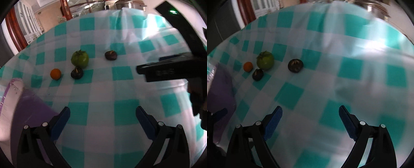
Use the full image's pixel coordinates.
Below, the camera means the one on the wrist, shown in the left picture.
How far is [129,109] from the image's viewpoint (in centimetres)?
15.2

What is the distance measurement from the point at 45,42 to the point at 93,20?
22.2 cm

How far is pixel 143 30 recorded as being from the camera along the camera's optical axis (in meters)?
0.226

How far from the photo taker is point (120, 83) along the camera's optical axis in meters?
0.197

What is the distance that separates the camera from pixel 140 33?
23.5cm

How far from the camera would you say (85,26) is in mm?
231

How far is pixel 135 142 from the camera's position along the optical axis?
0.110m

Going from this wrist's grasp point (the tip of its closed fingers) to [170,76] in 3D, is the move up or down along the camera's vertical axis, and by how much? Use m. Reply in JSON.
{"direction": "up", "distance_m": 0.046}

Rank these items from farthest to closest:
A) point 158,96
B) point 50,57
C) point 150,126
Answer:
point 50,57 > point 158,96 > point 150,126

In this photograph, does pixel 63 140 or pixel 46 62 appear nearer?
pixel 63 140

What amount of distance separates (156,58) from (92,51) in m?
0.223

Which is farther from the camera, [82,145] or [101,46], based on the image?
[101,46]

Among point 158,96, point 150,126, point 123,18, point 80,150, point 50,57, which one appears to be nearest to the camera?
point 150,126

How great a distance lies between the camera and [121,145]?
0.369 feet

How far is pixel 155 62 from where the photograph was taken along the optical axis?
0.682ft

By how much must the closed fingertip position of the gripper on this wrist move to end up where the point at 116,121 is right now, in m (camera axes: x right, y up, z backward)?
(0.026, -0.036, -0.012)

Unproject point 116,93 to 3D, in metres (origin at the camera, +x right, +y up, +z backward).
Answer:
(0.030, -0.019, -0.180)

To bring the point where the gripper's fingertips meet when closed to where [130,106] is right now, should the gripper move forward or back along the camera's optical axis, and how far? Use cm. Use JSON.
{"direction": "forward", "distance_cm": 2.6}

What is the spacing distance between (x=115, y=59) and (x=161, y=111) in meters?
0.207

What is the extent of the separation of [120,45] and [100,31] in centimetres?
9.1

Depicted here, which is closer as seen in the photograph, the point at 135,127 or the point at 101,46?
the point at 135,127

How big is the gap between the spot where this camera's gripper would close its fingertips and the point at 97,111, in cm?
4.0

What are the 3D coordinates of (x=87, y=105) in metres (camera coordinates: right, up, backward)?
(-0.037, -0.046, -0.174)

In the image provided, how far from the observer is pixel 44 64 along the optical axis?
26.6 cm

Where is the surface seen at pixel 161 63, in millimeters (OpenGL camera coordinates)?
(78, 30, -84)

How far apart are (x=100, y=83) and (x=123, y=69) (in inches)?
2.96

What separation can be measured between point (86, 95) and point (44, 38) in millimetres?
319
